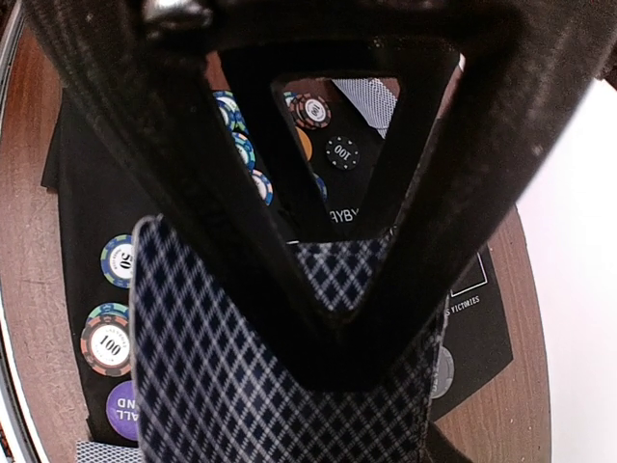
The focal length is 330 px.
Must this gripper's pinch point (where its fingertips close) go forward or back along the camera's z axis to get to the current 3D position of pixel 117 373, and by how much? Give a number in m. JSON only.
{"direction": "forward", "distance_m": 0.073}

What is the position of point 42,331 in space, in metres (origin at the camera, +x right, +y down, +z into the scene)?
(-0.196, 0.074, 0.172)

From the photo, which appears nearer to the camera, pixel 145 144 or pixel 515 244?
pixel 145 144

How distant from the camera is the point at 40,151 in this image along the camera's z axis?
196mm

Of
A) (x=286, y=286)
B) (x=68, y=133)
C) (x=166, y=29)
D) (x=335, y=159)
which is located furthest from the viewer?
(x=335, y=159)

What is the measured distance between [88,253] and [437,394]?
36.1 cm

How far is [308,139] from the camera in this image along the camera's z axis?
318 millimetres

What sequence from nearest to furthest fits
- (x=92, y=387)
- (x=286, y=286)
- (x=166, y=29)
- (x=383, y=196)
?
(x=166, y=29) < (x=286, y=286) < (x=383, y=196) < (x=92, y=387)

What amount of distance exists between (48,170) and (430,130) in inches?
10.35

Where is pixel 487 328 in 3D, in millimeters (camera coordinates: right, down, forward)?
(231, 132, 378)

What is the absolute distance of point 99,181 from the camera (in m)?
0.213

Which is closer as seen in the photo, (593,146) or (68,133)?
(68,133)

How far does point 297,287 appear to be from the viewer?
5.0cm

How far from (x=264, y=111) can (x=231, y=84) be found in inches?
0.47

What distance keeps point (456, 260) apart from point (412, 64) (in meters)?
0.058

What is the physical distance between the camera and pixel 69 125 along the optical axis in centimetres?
20.3

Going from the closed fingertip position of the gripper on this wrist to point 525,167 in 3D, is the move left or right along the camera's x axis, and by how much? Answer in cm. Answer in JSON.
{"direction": "right", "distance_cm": 2.2}

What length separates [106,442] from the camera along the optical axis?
16.6cm

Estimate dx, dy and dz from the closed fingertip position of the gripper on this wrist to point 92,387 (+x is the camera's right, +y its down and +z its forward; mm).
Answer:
(-159, 58, 85)

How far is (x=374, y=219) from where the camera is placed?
89 millimetres

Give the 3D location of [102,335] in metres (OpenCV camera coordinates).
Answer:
(-0.131, 0.066, 0.167)

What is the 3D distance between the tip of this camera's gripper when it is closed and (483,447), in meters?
0.431

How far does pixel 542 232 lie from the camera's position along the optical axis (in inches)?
19.03

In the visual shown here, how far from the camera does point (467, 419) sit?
1.118ft

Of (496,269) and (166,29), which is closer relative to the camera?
(166,29)

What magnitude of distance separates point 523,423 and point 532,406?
0.042m

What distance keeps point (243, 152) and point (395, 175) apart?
21.5cm
